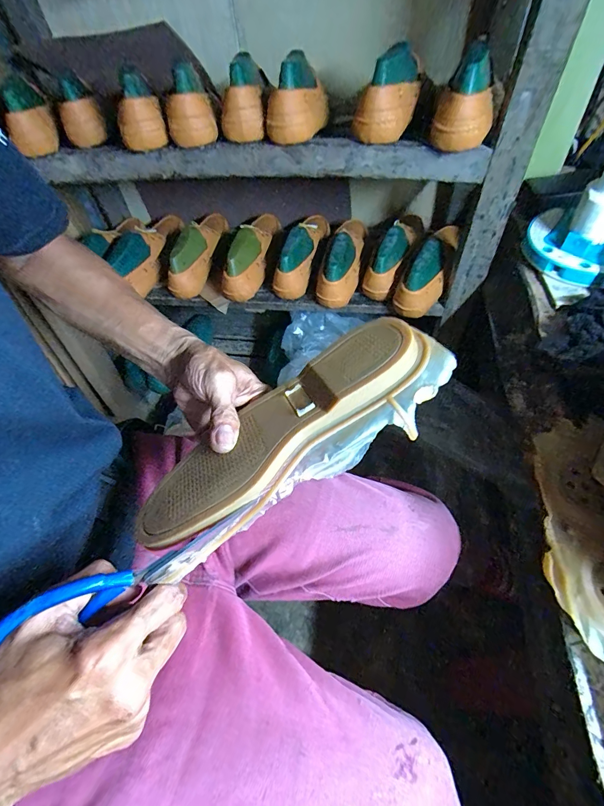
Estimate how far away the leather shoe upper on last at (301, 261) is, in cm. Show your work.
Edge pixels: (315, 215), (282, 299)
Physical size: about 20.6 cm
Size in the image = sqrt((315 - 282)^2 + (299 - 215)^2) = 90 px
Focal length: about 360 px
Distance = focal length * physical size / size in the image = 360 * 20.6 / 90 = 82.4 cm
